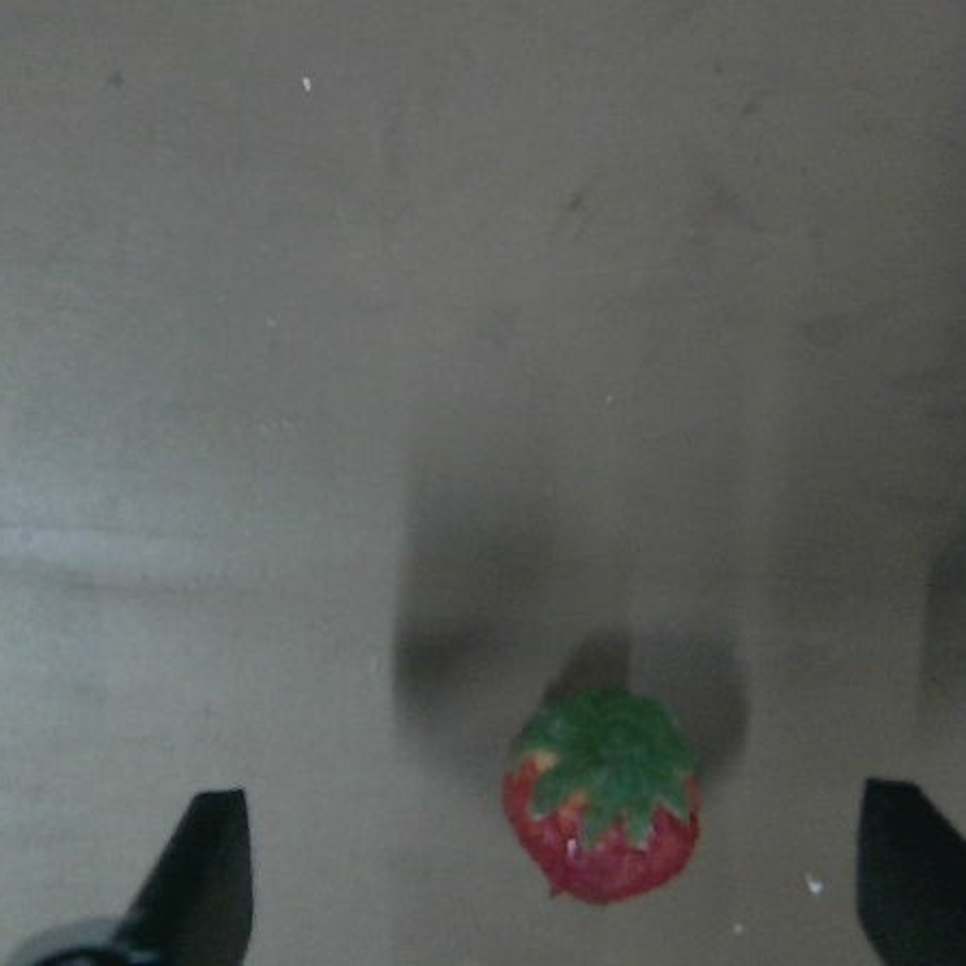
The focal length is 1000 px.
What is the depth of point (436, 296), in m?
0.162
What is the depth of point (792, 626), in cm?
17.0
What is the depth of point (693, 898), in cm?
17.8
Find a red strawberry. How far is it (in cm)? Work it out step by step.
Position in the image: (602, 794)
Edges: (557, 700), (650, 887)
Apparent size = √((650 - 557)² + (887 - 700)²) = 209 px
Actual size ≈ 3.0 cm
Depth = focal length × actual size / apparent size = 1000 × 3.0 / 209 = 14.4 cm
